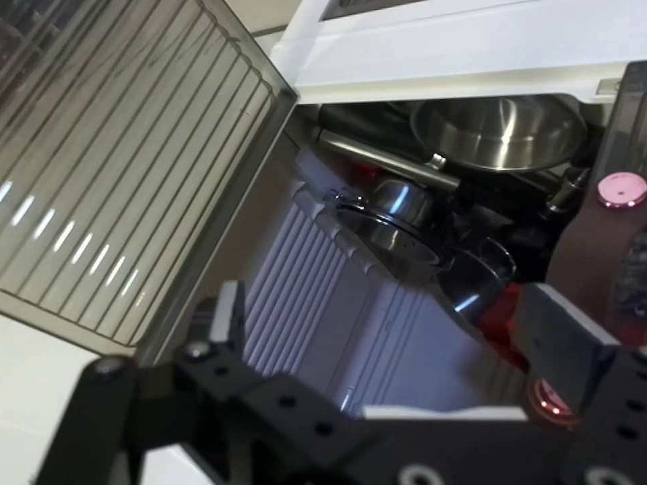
what depth is the spot at (437, 141) at -> 35.3 centimeters
Identify whichever of the spot at (592, 457) and the spot at (600, 172) lies farther from the camera. -> the spot at (600, 172)
Depth of the spot at (200, 180) minus depth of the spot at (104, 408)? -> 20.9 centimeters
Find the distance between the spot at (104, 408) and the spot at (195, 126). -> 22.7 centimeters
Which is farther out, the spot at (71, 133) or the spot at (195, 126)? -> the spot at (195, 126)
Not the pixel distance, the real one: how far is the spot at (71, 133) from the spot at (437, 141)? -> 23.5 centimeters
